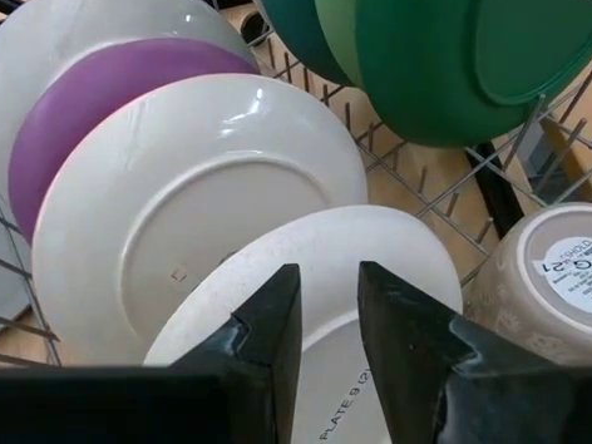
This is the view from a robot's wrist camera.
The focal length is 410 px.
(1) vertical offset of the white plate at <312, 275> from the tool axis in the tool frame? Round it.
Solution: Go 3 cm down.
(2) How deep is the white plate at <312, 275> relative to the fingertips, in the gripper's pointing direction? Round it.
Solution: Looks like 5 cm.
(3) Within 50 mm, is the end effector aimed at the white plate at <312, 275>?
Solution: Yes.
